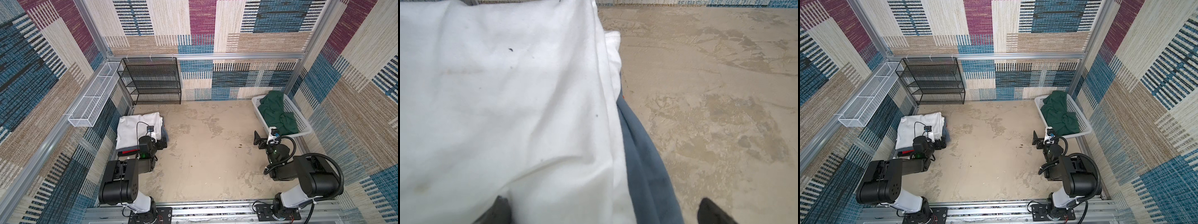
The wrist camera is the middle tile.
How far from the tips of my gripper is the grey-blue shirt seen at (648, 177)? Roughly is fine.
Around 7 centimeters
